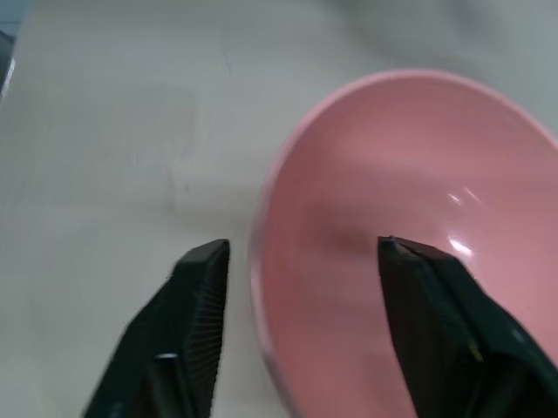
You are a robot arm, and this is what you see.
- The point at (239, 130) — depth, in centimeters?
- approximately 16.4 centimeters
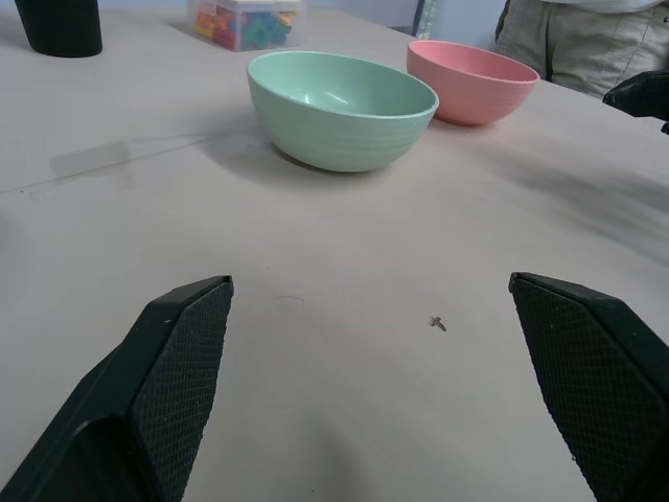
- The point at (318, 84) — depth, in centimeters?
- approximately 36.1 centimeters
